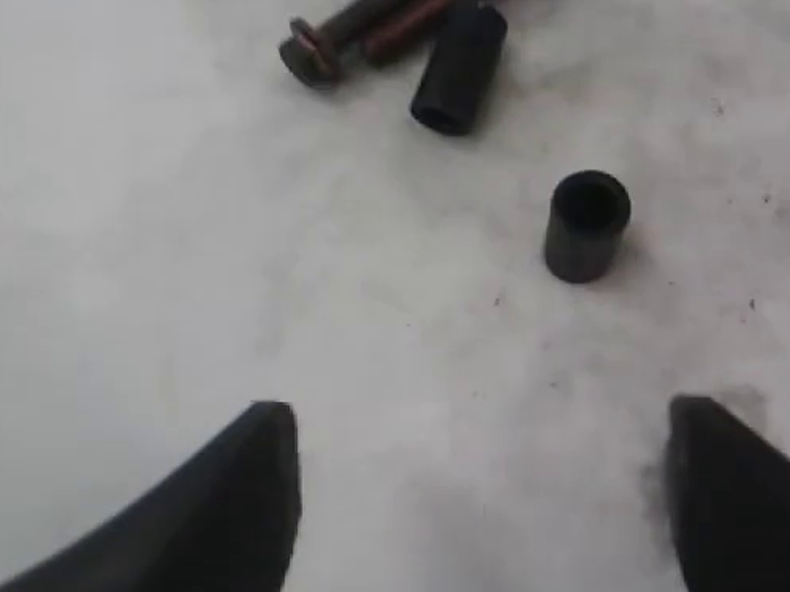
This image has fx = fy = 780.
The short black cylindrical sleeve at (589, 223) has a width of 2 centimeters.
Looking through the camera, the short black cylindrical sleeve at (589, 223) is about 19 centimeters away.
